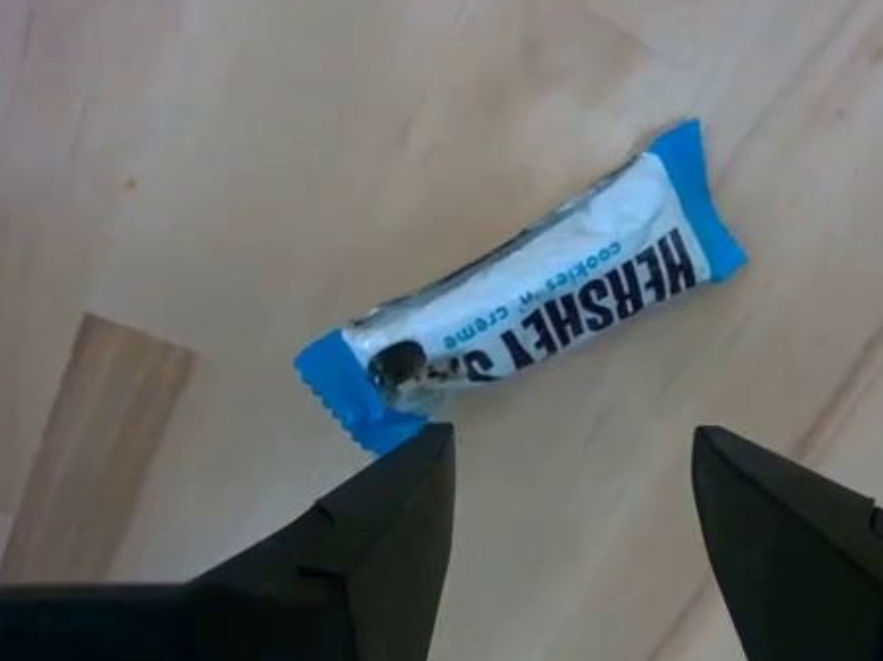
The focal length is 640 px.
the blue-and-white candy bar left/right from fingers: left by 9 mm
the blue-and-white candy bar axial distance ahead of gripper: 18 mm
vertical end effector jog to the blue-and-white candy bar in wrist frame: up by 19 mm
